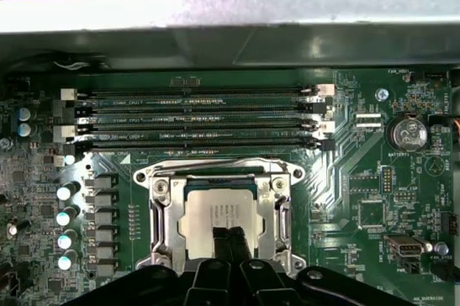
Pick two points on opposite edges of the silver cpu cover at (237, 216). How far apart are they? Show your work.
Real size ≈ 8.3 cm
Edges: (151, 218), (290, 216)
Size in the image = √((290 − 151)² + (218 − 216)²) = 139 px
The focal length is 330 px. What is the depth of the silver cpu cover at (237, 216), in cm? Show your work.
Distance from the camera = focal length × real size / size in the image = 330 × 8.3 / 139 = 19.7 cm
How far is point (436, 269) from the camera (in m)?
0.20
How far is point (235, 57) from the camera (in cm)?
16.8
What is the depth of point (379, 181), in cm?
20.2
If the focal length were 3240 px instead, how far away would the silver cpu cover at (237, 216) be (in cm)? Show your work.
Distance from the camera = focal length × real size / size in the image = 3240 × 8.3 / 139 = 193.5 cm
